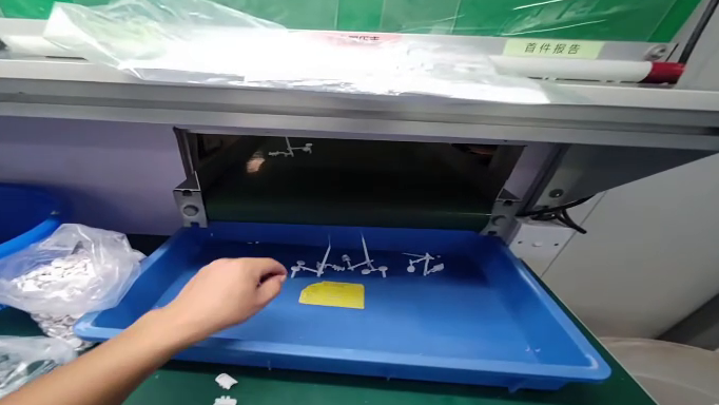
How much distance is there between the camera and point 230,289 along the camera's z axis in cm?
27.7

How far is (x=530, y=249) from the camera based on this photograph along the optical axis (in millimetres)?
605

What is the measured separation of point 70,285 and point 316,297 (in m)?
0.324

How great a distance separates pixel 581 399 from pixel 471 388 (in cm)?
13.2

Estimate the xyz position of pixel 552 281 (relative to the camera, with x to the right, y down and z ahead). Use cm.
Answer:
(82.3, 45.4, 149.2)

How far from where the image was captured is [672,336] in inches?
38.88

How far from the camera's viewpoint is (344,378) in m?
0.343

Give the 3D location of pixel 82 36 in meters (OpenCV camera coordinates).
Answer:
(-0.187, -0.146, 0.233)

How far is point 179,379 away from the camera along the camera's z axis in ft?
1.041

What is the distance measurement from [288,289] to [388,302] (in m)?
0.159

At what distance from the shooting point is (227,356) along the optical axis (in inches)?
12.42

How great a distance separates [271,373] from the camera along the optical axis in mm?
339

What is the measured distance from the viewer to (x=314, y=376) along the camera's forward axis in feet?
1.123

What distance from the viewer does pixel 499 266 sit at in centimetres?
56.8

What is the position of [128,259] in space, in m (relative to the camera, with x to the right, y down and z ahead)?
(-0.280, 0.090, 0.367)

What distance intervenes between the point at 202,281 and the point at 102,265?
0.149 metres

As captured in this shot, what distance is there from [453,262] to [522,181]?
0.213m
